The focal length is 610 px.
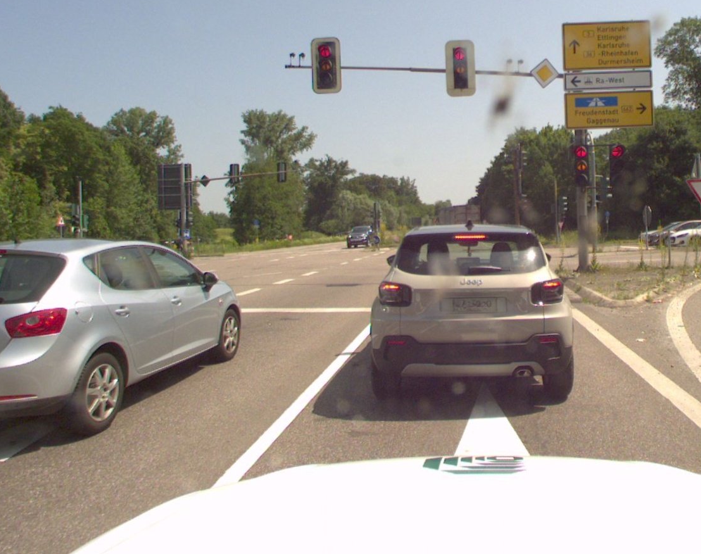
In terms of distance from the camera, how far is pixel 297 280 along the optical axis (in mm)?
18683

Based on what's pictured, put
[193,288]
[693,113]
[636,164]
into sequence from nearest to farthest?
[193,288]
[636,164]
[693,113]

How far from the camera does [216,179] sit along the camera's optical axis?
43.6 meters

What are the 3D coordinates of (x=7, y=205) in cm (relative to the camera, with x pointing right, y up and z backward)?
(-2805, 632, -5810)

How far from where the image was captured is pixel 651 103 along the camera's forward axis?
15066mm

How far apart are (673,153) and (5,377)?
183 ft

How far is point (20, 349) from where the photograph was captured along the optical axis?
463 cm

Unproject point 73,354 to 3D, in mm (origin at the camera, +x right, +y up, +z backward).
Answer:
(-1889, -513, -4875)

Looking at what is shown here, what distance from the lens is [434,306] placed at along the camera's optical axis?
5.07 metres

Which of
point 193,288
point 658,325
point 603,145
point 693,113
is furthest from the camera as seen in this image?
point 603,145

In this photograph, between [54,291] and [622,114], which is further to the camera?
[622,114]

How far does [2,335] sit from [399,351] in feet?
8.97

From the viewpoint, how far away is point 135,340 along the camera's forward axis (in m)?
5.46

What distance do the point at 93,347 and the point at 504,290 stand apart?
3146mm

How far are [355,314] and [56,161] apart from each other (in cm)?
8069

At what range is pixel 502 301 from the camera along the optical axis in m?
4.90

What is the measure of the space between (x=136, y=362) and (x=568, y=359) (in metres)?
3.55

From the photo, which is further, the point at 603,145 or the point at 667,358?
the point at 603,145

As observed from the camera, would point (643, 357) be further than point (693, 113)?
No

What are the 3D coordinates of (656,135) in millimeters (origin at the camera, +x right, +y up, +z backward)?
(27511, 12374, -50210)

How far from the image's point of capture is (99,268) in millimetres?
5295

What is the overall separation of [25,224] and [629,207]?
5364cm

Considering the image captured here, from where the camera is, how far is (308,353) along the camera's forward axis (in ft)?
25.4
